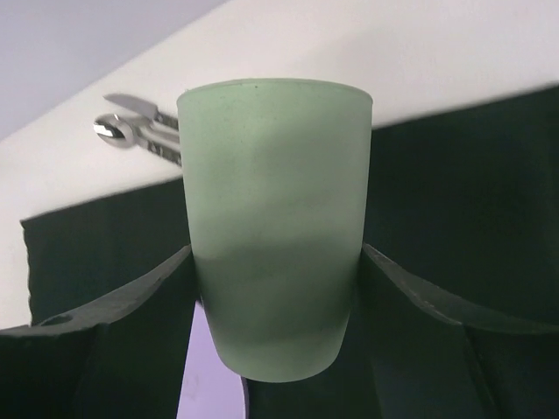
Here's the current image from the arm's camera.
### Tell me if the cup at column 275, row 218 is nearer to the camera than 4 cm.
No

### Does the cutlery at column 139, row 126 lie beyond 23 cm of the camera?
Yes

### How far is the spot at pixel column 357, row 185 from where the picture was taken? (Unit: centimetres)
The spot at pixel column 357, row 185 sits about 11.6 cm away.

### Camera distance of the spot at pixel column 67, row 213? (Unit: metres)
0.514 m or so.

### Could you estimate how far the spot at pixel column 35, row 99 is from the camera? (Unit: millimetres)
526 mm or so.

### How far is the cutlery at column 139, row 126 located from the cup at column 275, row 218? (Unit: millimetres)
That's roughly 376 mm.

